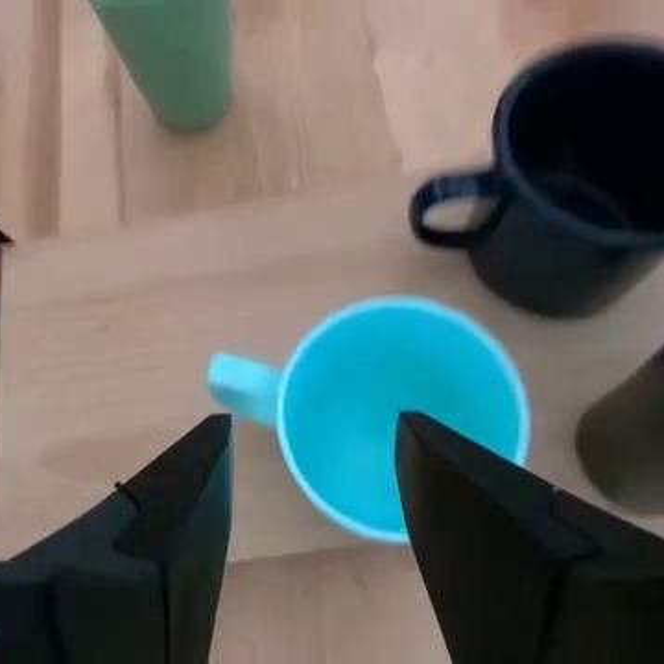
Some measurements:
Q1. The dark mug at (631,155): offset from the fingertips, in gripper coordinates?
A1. Using the gripper's own axes, the move from the fingertips to the dark mug at (631,155) is 174 mm to the right, 36 mm up and 207 mm forward.

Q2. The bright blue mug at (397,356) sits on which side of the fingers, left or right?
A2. Confirmed: right.

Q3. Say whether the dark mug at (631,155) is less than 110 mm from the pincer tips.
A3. no

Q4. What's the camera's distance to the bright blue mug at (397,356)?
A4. Around 246 mm.

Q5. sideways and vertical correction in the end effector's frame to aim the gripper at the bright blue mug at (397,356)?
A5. It's 48 mm to the right and 39 mm down.

